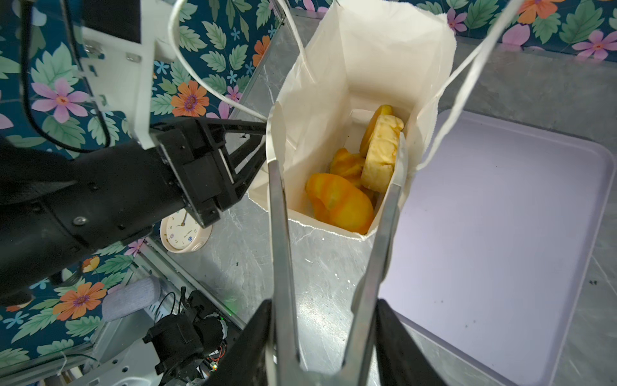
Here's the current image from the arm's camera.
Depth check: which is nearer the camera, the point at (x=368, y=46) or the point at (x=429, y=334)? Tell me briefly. Going with the point at (x=368, y=46).
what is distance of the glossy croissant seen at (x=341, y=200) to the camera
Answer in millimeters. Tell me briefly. 280 millimeters.
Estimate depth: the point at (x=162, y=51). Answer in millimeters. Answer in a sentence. It's 142 millimeters away.
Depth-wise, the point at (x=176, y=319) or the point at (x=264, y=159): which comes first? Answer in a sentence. It's the point at (x=264, y=159).
